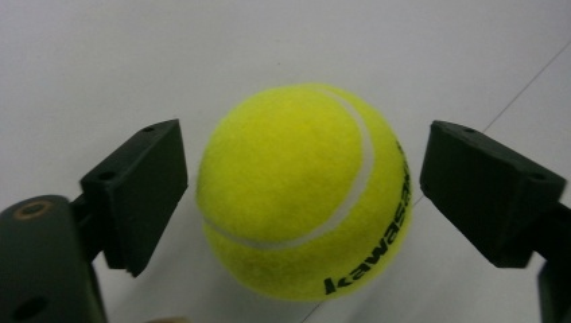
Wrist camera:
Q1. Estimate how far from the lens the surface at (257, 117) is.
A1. It's roughly 2.8 inches from the lens.

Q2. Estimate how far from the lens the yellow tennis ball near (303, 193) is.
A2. The camera is 2.5 inches from the yellow tennis ball near (303, 193).

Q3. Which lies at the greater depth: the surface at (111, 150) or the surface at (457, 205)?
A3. The surface at (111, 150) is the farther one.

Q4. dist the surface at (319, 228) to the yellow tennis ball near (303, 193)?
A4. Estimated: 0.3 inches.

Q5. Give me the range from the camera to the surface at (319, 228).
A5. Close to 2.5 inches.

